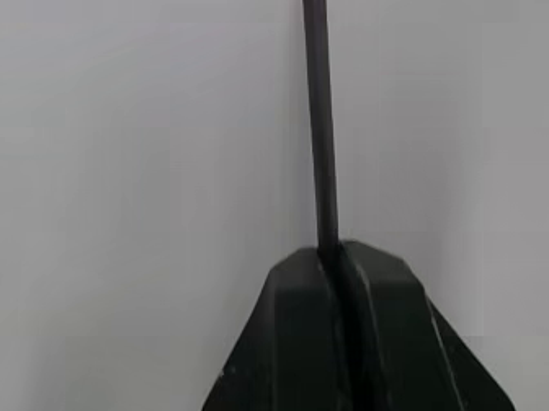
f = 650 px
**Has the spot at column 211, row 131 got more than 20 centimetres of space between it and the camera?**
no

**Has the spot at column 479, row 266 got more than 9 centimetres of space between it and the camera?**
yes

**Has the spot at column 461, row 273 got more than 22 centimetres of space between it and the camera?**
no

